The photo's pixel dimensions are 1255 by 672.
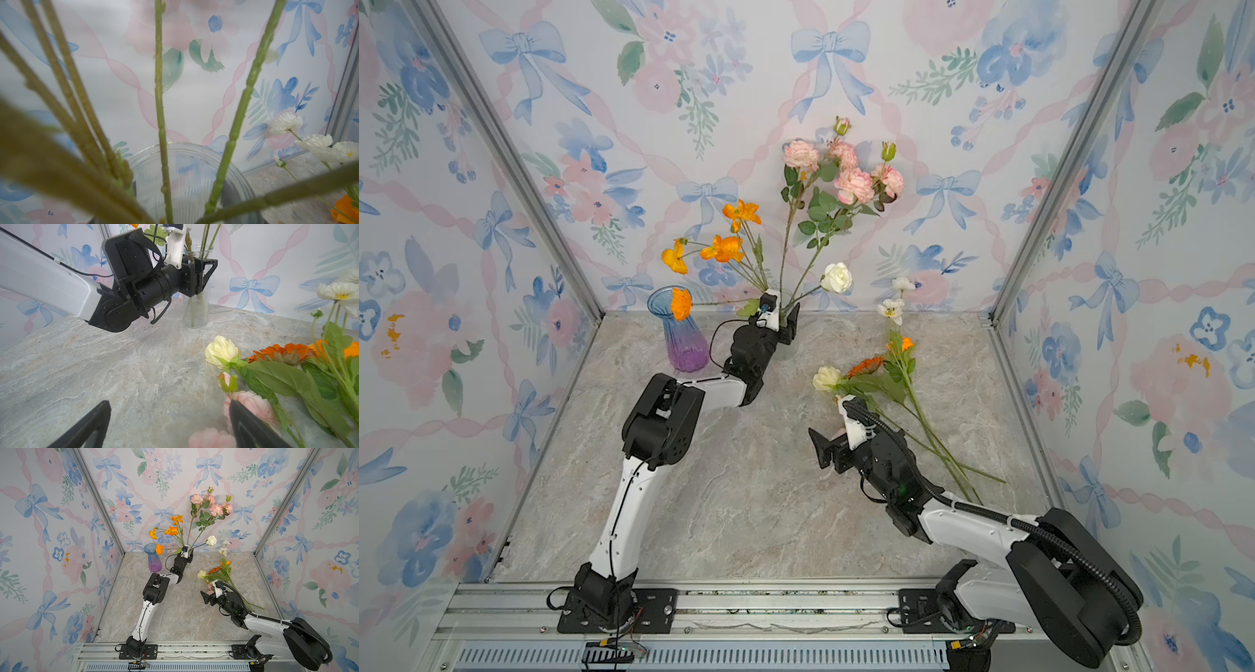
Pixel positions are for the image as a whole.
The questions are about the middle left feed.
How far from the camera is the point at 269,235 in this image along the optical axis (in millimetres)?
348

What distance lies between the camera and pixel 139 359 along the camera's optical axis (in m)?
0.331

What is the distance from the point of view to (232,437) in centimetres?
16.7

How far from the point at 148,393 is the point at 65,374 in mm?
228

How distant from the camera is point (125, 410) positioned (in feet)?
0.793

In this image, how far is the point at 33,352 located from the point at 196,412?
518 millimetres

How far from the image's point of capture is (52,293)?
168mm

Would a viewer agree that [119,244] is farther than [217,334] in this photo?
No

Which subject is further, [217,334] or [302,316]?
[302,316]

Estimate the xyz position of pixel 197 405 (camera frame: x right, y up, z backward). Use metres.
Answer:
(0.051, -0.122, -0.234)

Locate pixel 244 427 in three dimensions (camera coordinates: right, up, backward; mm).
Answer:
(47, -54, -78)

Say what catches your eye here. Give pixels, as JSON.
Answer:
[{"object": "stem-filled clear vase", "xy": [196, 309]}]

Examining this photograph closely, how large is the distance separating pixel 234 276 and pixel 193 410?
1.423ft

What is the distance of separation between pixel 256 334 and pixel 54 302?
1.465 ft

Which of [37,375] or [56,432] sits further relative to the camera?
[37,375]

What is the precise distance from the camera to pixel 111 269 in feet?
0.670

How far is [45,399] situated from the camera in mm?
274

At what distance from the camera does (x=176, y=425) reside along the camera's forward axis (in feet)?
0.703
